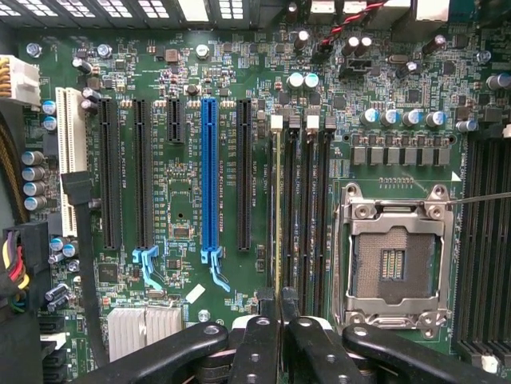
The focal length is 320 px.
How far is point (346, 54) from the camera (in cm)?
19.0
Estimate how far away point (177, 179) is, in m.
0.20
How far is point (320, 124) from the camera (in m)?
0.20
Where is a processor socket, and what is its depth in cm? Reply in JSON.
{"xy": [393, 246], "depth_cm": 20.3}
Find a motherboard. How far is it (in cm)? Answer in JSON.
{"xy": [254, 160], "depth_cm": 19.9}
